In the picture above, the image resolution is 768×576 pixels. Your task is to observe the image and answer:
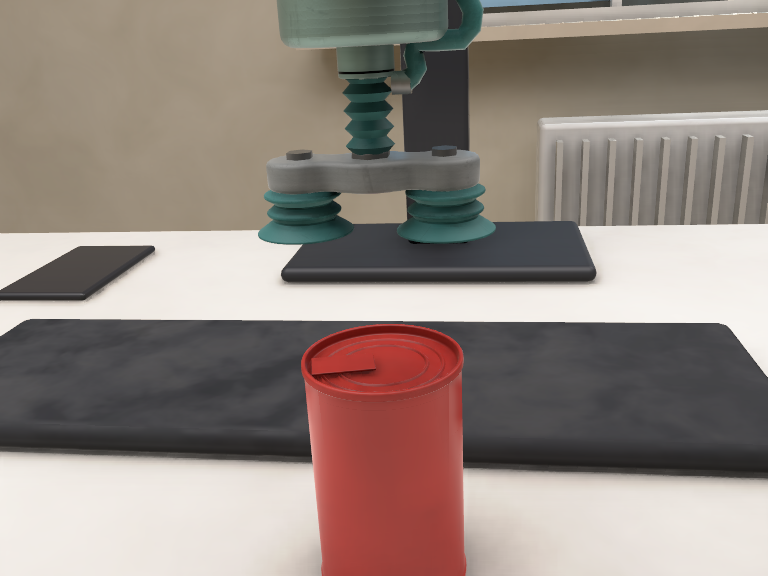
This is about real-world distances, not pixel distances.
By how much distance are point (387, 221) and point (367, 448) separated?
255.5cm

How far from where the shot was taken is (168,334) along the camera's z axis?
20.43 inches

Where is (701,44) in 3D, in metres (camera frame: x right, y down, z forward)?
(1.059, -0.812, 2.433)

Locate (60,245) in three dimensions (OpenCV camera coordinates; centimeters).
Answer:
(-36.7, -4.8, 82.7)

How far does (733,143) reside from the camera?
2197 millimetres

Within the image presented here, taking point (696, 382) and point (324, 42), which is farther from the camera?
point (696, 382)

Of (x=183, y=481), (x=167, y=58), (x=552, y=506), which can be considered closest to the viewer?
(x=552, y=506)

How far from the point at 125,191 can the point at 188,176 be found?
277mm

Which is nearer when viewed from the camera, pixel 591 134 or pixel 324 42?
pixel 324 42

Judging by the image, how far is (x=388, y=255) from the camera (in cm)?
67.9

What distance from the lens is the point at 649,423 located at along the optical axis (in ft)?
1.232

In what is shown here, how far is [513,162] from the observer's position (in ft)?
8.698

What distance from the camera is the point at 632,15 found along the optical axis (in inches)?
91.78

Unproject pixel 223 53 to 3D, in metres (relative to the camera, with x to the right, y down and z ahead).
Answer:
(-0.585, -0.855, 2.658)

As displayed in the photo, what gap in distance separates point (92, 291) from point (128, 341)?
0.172 metres

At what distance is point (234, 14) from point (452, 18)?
7.192 ft

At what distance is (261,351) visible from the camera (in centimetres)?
48.4

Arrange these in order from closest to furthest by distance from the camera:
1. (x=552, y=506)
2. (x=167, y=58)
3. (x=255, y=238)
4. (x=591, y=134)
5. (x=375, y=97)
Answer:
(x=375, y=97)
(x=552, y=506)
(x=255, y=238)
(x=591, y=134)
(x=167, y=58)

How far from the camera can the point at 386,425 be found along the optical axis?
0.253 meters

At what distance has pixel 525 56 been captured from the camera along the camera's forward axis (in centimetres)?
252.1

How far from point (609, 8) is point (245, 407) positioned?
2.292m

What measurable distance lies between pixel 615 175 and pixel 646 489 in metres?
2.063

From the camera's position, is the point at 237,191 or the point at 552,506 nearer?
the point at 552,506
